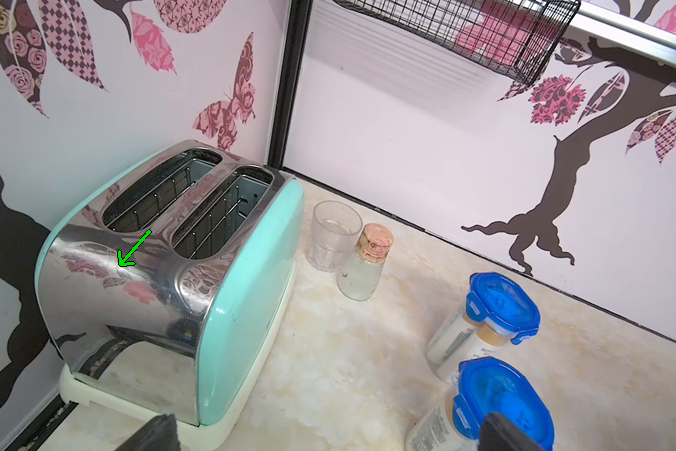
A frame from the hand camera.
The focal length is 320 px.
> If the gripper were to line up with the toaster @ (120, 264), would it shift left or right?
left
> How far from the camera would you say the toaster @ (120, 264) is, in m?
0.242
